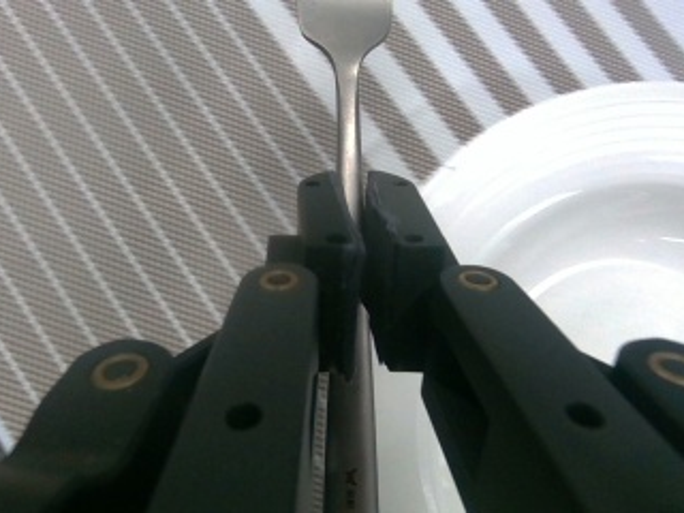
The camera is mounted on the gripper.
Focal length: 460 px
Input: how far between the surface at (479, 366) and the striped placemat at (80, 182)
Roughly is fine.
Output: 144 mm
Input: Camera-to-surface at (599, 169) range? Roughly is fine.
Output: 144 mm
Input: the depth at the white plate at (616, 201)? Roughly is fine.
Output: 154 mm
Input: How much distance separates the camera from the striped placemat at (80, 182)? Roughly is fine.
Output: 151 mm
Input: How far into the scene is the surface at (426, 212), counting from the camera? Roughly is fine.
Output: 95 mm
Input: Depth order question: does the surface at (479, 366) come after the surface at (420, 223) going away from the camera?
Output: No
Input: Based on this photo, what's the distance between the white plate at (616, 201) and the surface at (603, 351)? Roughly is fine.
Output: 51 mm
